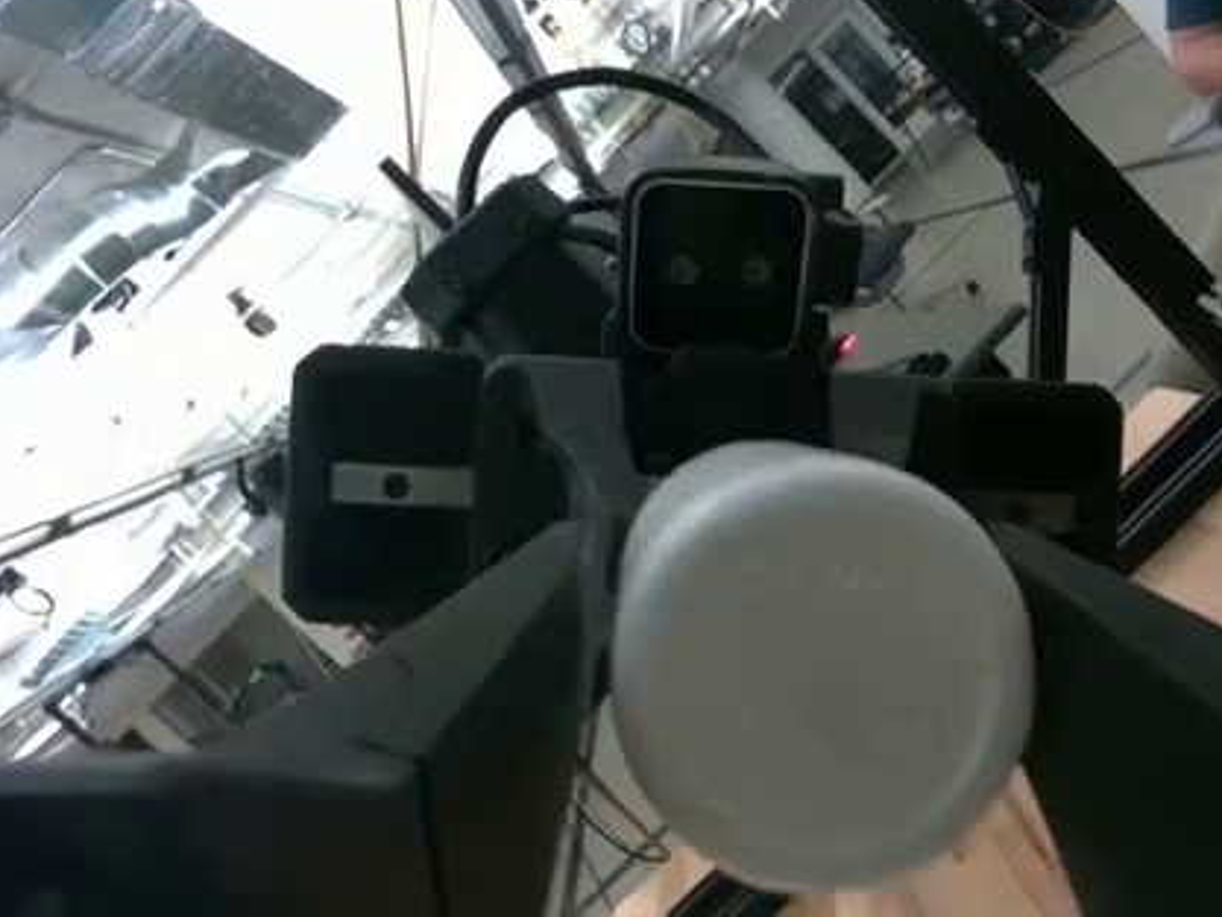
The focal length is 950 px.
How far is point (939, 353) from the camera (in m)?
1.084
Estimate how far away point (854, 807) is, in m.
0.086
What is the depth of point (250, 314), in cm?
409.8
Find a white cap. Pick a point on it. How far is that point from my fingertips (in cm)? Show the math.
Where the fingertips would meet: at (791, 565), depth: about 11.0 cm
White cap: at (821, 654), depth: about 8.5 cm
Ahead = object depth - fingertip depth = 8.5 - 11.0 = -2.5 cm
Right of the fingertips: about 0.1 cm
Down from the fingertips: about 0.4 cm
Distance = sqrt(ahead^2 + right^2 + down^2) = sqrt((-2.5)^2 + 0.1^2 + 0.4^2) = 2.5 cm
